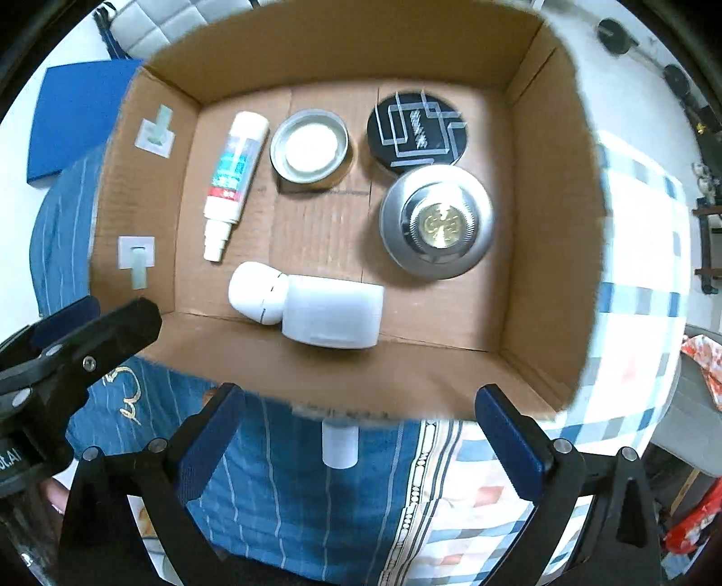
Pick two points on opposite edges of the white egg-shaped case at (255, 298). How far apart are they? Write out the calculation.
Physical size ≈ 4.5 cm
Edge pixels: (251, 320), (263, 264)
Size in pixels = sqrt((263 - 251)^2 + (320 - 264)^2) = 57 px
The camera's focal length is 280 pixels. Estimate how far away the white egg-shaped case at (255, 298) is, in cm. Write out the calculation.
Depth = focal length * physical size / size in pixels = 280 * 4.5 / 57 = 22.1 cm
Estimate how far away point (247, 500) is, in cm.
28.8
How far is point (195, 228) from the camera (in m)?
0.247
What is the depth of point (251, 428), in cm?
26.8
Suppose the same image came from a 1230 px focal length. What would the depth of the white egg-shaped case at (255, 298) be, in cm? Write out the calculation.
Depth = focal length * physical size / size in pixels = 1230 * 4.5 / 57 = 97.1 cm
